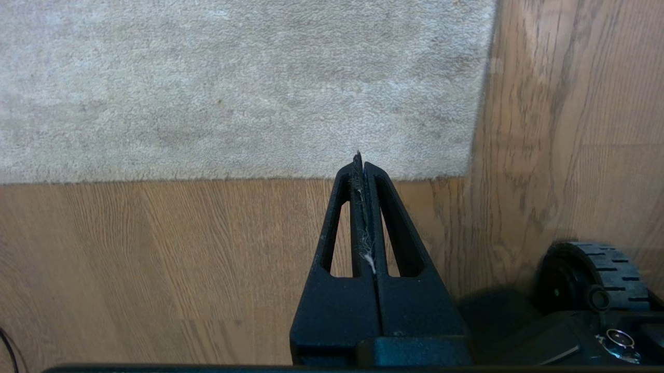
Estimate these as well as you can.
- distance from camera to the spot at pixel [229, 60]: 16.5 in
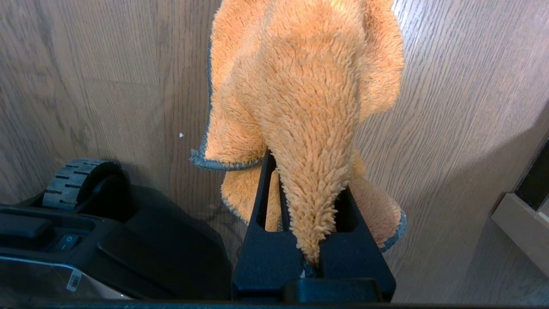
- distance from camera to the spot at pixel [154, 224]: 18.2 in
